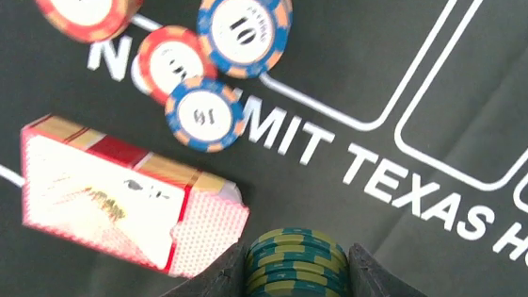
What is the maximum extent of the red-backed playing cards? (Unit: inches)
4.8 in
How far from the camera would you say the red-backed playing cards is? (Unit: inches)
8.0 in
